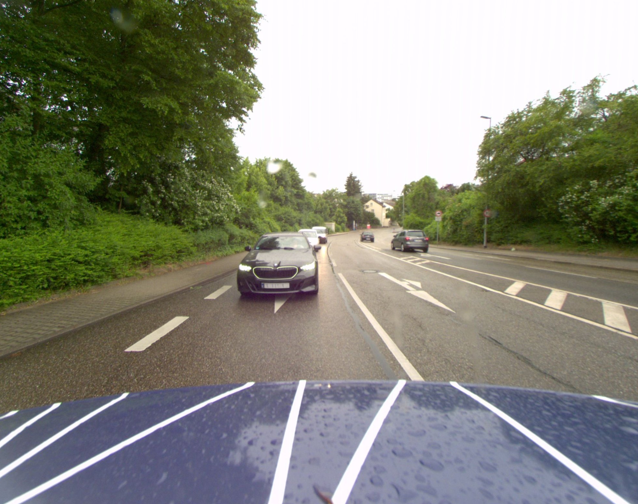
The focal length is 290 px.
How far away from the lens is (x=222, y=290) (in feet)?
27.3

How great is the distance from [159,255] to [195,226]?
3487 mm

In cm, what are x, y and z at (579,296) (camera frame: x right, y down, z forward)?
(638, 106, 772)

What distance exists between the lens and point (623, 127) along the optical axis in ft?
53.2

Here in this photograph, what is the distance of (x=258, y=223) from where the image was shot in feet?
77.5

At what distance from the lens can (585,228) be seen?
52.1 ft

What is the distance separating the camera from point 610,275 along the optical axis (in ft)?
36.8

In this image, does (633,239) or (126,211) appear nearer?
(126,211)

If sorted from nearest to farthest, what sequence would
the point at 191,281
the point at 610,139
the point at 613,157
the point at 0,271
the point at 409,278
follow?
the point at 0,271
the point at 191,281
the point at 409,278
the point at 613,157
the point at 610,139

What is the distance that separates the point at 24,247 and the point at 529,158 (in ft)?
85.0

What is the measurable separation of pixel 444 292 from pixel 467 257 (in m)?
11.2

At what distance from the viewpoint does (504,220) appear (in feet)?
74.8

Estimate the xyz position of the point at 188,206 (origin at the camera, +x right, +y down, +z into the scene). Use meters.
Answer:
(-5.72, -1.97, 12.34)

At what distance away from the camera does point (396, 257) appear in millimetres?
17403

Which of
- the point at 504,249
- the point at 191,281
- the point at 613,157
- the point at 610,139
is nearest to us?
the point at 191,281

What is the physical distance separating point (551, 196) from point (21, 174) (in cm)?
2277

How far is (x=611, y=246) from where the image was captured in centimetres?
1524

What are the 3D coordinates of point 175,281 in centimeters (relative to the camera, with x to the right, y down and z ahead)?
(-447, 90, 893)

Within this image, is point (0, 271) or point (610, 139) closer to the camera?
point (0, 271)

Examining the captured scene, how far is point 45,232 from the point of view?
6310 mm

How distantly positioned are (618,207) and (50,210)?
20.5 m

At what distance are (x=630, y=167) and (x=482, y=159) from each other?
1008 cm

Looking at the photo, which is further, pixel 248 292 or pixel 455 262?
pixel 455 262
